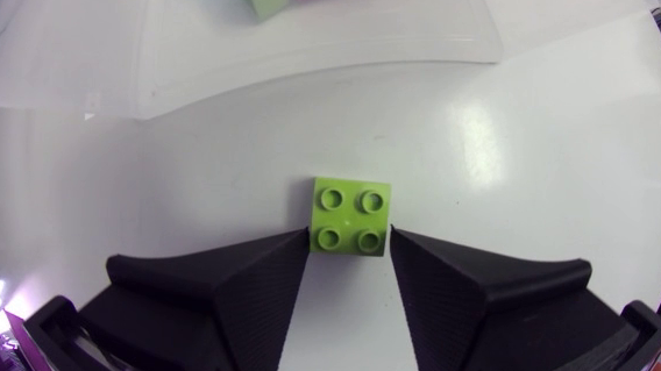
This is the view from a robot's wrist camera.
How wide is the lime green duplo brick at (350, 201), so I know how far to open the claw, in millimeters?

30 mm

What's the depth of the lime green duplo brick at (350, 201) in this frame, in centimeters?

10.5 cm

